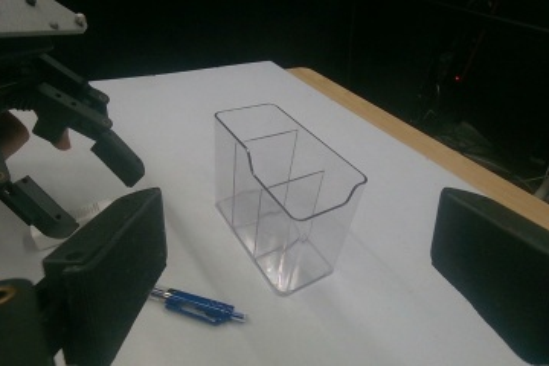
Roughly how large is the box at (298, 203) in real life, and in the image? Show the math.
Actual span ≈ 15.2 cm
Edge pixels: (235, 110), (336, 259)
Span in the image = √((336 − 235)² + (259 − 110)²) = 180 px
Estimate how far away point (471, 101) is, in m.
1.910
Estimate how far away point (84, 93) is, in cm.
23.9
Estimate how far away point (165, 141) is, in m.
0.424
